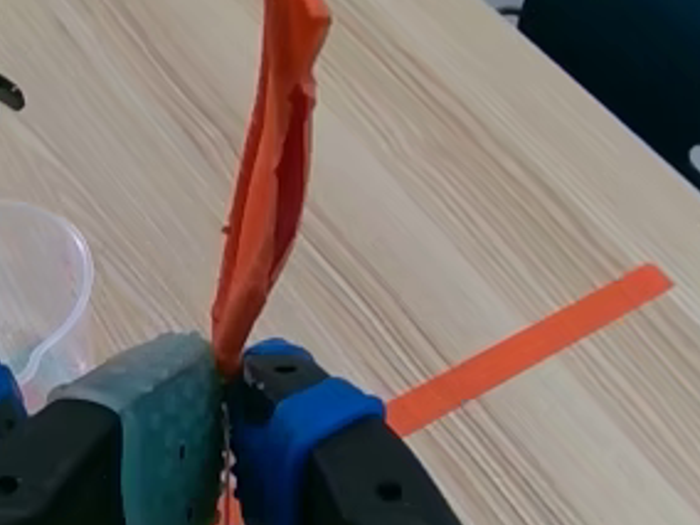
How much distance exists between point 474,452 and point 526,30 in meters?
0.441

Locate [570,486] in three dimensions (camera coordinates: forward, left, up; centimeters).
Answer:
(44.5, -10.3, -10.5)

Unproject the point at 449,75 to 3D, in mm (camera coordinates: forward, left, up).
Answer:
(616, -61, 115)

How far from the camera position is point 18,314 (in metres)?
0.426

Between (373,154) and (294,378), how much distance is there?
46.5cm

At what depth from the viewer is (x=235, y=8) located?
63.9 centimetres

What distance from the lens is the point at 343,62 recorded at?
0.615 metres

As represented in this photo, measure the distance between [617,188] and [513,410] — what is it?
0.168 m

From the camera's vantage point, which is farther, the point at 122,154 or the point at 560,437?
the point at 122,154

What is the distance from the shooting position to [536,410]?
469mm

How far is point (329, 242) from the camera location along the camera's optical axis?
0.524 meters

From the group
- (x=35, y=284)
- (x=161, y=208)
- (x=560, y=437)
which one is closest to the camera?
(x=35, y=284)

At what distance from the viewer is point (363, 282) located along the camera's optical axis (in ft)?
1.671

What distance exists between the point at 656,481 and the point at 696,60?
36.7 centimetres

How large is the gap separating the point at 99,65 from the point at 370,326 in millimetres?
246

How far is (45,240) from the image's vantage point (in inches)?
16.15

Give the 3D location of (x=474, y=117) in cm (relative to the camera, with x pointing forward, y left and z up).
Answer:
(59.4, -7.4, 8.6)

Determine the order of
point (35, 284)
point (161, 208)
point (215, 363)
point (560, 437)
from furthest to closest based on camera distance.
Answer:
point (161, 208)
point (560, 437)
point (35, 284)
point (215, 363)

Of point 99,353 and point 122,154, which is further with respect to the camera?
point 122,154

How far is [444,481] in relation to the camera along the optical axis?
441mm

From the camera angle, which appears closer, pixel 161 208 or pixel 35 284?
pixel 35 284

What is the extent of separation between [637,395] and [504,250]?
4.20 inches

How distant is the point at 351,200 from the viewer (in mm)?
544
